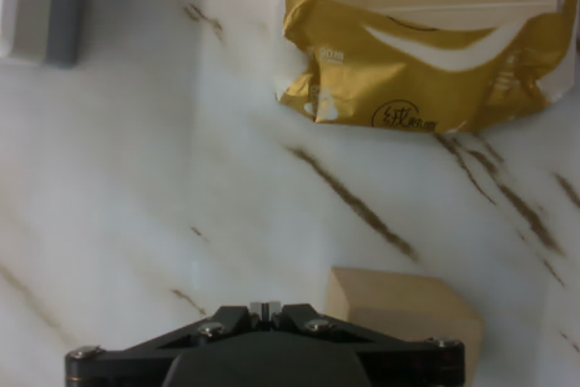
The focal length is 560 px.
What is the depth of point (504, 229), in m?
0.30
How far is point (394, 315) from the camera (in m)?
0.24
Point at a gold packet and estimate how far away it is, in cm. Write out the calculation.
Pixel: (430, 23)
Opposite edges: (285, 34), (574, 34)
Size in the image = 574 - 285 = 289 px
Actual size: about 12.6 cm
Distance = focal length * actual size / size in the image = 560 * 12.6 / 289 = 24.4 cm
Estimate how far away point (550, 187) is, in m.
0.30
